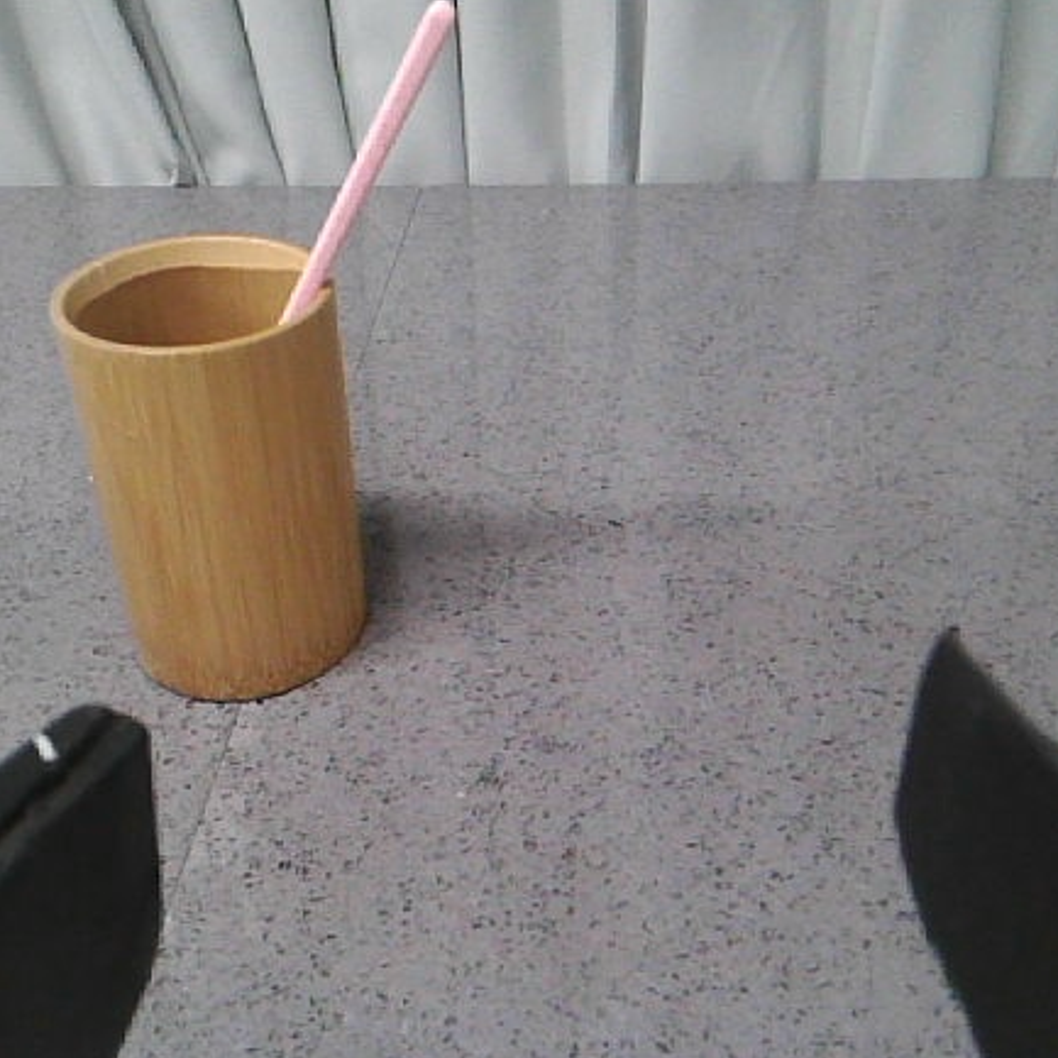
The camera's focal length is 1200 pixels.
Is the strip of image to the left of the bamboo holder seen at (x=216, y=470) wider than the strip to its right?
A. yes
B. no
B
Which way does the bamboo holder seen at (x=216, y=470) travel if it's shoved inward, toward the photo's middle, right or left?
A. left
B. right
B
